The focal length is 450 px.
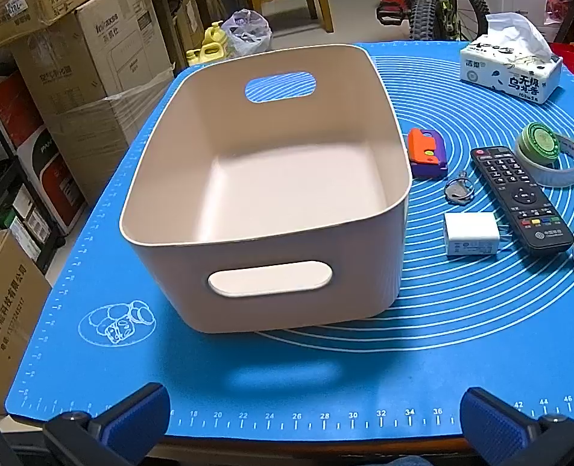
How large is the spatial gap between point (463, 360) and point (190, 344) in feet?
0.729

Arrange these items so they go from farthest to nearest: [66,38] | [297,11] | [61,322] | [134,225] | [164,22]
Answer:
[297,11]
[164,22]
[66,38]
[61,322]
[134,225]

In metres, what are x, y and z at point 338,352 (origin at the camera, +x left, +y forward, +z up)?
(-0.039, 0.334, -0.091)

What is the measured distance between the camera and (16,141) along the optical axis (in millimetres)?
1089

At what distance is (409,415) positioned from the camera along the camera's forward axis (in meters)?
0.285

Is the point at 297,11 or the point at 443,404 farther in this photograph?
the point at 297,11

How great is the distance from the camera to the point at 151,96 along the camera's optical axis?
126.5 cm

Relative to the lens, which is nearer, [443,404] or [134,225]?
[443,404]

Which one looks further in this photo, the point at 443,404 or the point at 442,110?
the point at 442,110

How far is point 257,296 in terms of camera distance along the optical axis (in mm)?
313

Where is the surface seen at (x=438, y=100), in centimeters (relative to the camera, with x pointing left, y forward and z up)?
(-20.8, 58.9, 19.0)

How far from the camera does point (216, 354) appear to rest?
354mm

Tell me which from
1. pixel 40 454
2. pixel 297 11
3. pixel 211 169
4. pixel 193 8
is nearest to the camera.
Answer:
pixel 40 454

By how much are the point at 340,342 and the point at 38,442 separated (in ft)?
0.916

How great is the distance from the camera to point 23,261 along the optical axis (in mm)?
1034

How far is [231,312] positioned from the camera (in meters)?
0.332

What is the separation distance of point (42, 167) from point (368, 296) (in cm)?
121.1

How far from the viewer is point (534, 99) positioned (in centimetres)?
54.7

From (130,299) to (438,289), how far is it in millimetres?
286

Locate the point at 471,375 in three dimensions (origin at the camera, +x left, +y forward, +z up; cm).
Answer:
(-13.4, 29.6, -10.2)

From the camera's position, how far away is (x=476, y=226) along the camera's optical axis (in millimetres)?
372

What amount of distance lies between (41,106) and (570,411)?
133.1 cm

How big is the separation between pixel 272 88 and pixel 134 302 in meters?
0.293
